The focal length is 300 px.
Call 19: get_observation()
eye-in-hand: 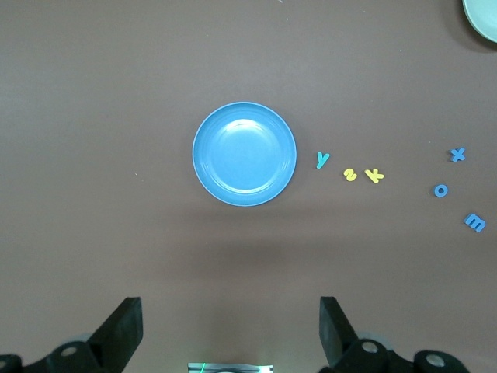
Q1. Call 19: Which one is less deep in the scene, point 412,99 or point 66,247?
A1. Point 412,99.

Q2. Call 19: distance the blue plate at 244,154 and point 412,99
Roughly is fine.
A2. 331 millimetres.

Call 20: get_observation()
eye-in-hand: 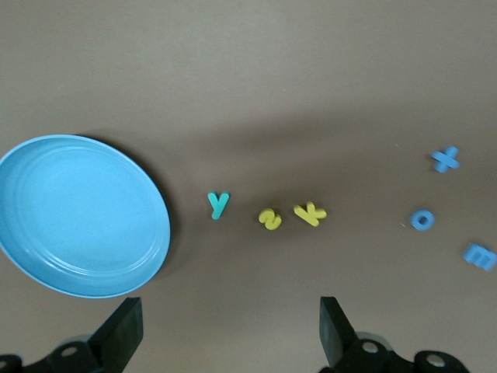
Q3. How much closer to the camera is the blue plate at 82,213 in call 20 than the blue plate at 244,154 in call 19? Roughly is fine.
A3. 243 millimetres.

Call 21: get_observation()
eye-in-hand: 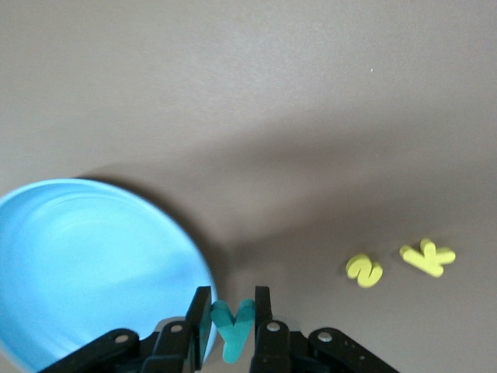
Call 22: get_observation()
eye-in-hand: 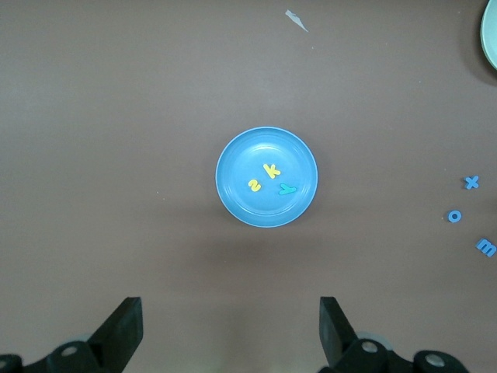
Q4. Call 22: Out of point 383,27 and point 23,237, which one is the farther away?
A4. Point 23,237.

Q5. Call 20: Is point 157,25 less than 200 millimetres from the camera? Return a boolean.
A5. False

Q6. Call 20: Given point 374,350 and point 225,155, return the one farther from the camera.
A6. Point 225,155.

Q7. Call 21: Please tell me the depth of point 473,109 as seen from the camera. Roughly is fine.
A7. 196 millimetres.

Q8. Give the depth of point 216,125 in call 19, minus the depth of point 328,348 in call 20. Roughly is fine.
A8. 440 millimetres.

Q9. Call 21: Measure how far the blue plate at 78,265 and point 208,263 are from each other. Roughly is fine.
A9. 107 millimetres.

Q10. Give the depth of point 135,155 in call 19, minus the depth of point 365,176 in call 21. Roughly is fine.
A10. 391 millimetres.

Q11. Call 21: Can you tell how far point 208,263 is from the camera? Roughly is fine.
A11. 241 millimetres.

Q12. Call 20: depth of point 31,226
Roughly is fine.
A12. 344 millimetres.

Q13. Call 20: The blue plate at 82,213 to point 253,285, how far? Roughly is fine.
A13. 223 millimetres.

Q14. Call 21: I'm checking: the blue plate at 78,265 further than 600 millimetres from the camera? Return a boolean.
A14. False

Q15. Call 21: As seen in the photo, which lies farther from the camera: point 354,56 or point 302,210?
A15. Point 302,210.

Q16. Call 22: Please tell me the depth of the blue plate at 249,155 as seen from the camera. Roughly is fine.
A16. 594 millimetres.

